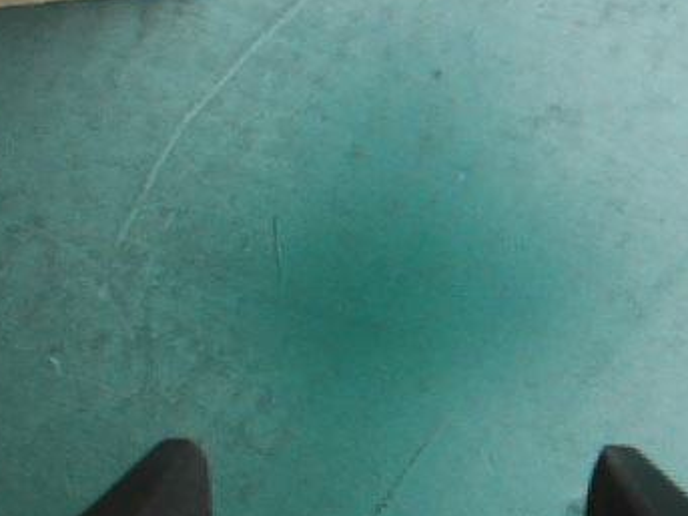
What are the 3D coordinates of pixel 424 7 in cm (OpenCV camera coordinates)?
(1.4, -4.4, 17.3)

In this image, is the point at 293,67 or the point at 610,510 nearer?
the point at 610,510

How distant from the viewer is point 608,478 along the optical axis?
4.25 inches

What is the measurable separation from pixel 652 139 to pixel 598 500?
8.4 centimetres

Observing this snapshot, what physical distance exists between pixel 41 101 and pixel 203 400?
62mm

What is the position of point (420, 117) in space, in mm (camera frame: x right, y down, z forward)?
(14, -25, 177)

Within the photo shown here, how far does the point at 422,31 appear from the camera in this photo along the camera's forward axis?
17.4 centimetres

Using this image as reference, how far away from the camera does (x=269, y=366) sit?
18.7 cm

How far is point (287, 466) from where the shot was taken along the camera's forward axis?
7.52 inches

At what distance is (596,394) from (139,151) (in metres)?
0.096

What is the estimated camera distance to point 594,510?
0.375 ft

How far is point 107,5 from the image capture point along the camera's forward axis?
0.577 feet

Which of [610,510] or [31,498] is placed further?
[31,498]

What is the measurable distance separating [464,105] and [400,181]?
18 millimetres

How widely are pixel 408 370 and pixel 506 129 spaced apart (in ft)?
0.158

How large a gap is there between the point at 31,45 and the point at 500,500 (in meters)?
0.120

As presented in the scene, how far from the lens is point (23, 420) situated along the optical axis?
192mm

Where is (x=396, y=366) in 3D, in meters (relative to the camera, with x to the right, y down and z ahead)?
(0.010, 0.020, 0.186)

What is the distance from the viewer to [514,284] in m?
0.181

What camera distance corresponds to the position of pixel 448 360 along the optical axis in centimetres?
18.5

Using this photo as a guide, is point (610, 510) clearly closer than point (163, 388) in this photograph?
Yes
